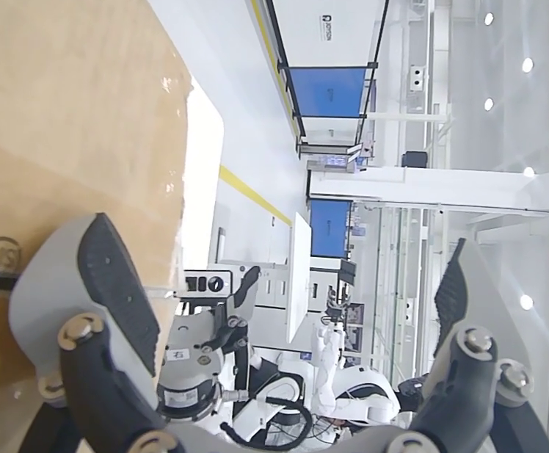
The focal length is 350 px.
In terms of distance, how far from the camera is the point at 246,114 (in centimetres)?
291.7

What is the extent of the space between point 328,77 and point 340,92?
372 millimetres

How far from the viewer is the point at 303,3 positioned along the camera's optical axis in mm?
2933

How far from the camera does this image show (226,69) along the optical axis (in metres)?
2.391

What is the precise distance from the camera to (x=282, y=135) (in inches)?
176.04

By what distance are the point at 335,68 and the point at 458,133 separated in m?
3.508

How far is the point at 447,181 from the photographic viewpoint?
5131 millimetres

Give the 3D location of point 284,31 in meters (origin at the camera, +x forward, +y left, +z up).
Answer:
(3.323, -0.093, 1.879)

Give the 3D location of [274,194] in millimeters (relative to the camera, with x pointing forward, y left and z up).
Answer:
(4200, -3, 378)

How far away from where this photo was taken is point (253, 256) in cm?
344.6

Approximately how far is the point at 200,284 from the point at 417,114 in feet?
21.661

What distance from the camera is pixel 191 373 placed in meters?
0.298

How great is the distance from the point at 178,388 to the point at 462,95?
24.029ft

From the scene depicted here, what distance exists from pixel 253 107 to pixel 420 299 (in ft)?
16.793

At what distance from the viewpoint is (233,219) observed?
2807 millimetres

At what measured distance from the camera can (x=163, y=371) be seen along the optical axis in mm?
305

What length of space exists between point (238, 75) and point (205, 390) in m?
2.685

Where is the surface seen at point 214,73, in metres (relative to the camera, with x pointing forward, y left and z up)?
(2.232, 0.382, 0.978)
